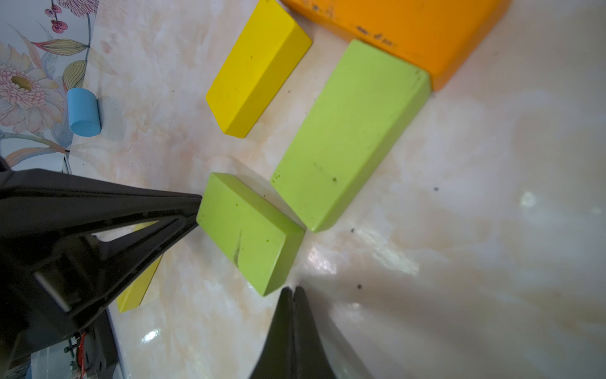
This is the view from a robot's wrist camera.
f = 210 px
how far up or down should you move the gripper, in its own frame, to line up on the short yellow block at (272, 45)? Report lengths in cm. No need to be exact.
Up: 10 cm

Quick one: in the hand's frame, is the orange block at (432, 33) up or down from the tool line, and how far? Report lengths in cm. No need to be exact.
Up: 10 cm

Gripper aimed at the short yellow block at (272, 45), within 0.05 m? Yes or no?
No

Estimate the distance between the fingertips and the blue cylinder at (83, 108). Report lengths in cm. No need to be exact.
36 cm

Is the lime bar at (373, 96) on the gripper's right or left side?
Right

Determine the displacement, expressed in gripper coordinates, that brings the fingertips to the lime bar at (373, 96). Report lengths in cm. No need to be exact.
Right: 2 cm, up: 8 cm, forward: 1 cm

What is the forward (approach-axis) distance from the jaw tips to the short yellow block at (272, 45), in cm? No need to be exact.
5 cm

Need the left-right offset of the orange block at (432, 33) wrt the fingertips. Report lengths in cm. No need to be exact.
Right: 4 cm

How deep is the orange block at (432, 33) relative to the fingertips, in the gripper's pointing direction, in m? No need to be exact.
0.01 m

